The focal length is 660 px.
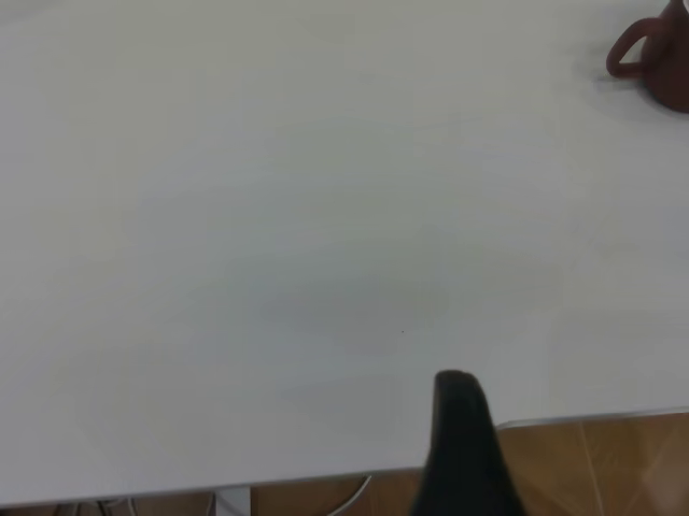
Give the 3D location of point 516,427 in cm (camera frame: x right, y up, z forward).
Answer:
(11.6, -11.4, 46.8)

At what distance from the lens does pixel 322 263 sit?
0.517 meters

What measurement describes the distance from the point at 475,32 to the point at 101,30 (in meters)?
0.348

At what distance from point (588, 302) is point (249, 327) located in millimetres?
255

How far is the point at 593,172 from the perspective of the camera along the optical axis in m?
0.544

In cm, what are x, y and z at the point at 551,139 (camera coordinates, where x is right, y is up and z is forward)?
(16.8, 10.7, 55.8)

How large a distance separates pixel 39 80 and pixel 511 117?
0.423m

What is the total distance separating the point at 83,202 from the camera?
0.547 m

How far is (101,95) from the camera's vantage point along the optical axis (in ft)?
1.943

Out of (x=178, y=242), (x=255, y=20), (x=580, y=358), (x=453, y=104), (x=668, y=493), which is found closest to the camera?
(x=580, y=358)

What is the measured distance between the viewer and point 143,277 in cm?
51.7

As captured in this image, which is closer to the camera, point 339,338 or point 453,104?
point 339,338

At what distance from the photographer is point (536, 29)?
60.9cm

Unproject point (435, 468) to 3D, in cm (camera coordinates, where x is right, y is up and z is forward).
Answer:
(1.2, -2.9, 9.6)

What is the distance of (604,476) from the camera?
1.327 m

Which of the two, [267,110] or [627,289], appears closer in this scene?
[627,289]

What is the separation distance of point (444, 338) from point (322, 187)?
161 mm

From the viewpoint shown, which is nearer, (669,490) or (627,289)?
(627,289)

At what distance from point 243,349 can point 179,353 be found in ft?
0.157

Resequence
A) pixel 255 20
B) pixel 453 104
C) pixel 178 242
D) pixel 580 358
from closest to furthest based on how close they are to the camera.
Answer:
pixel 580 358, pixel 178 242, pixel 453 104, pixel 255 20

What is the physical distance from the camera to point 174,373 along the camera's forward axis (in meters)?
0.484

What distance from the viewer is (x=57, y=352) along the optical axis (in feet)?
1.620

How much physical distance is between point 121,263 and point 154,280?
3.1cm
